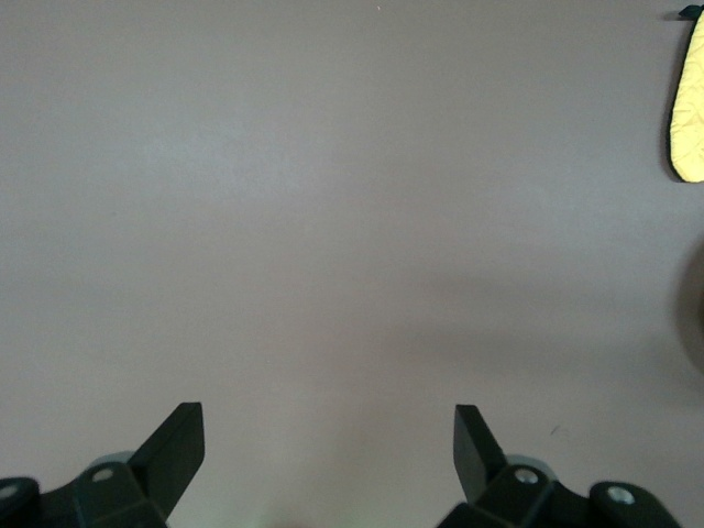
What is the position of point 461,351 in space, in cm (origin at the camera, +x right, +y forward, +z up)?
(16.2, 65.3, -12.7)

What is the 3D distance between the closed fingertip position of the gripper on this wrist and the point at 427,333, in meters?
0.50

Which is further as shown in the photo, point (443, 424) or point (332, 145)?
point (443, 424)

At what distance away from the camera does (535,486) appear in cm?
10.0

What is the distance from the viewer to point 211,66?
1.991 ft

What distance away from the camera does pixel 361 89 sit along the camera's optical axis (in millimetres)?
607

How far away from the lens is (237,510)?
0.69 meters

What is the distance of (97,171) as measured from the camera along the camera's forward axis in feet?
2.06

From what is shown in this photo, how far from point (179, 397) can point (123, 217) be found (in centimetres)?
29.2

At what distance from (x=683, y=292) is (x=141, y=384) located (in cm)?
84.6

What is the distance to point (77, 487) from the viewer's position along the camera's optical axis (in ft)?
0.33

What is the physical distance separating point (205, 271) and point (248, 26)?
1.172 ft

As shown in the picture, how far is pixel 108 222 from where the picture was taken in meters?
0.64

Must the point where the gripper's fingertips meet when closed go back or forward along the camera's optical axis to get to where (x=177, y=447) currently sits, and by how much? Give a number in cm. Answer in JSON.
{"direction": "back", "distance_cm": 3.4}

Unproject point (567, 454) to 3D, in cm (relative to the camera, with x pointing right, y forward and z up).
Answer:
(33.6, 67.1, -29.5)

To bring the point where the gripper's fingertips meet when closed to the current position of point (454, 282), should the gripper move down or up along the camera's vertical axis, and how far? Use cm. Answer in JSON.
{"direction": "up", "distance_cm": 4.2}

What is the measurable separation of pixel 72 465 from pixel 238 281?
41.9 centimetres

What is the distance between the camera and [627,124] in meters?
0.60

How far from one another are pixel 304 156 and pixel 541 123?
0.34m

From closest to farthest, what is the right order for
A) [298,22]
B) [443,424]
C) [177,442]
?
1. [177,442]
2. [298,22]
3. [443,424]

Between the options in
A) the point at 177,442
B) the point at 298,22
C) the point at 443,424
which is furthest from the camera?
the point at 443,424

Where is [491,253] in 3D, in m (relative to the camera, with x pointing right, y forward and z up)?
(0.201, 0.633, 0.023)

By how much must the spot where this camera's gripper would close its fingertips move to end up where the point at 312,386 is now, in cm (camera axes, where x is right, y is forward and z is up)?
(-5.6, 50.1, -12.2)

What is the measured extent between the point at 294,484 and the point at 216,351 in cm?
25.2

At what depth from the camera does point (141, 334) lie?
2.165 ft

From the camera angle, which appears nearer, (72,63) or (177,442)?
(177,442)

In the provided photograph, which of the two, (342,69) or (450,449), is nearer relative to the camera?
(342,69)
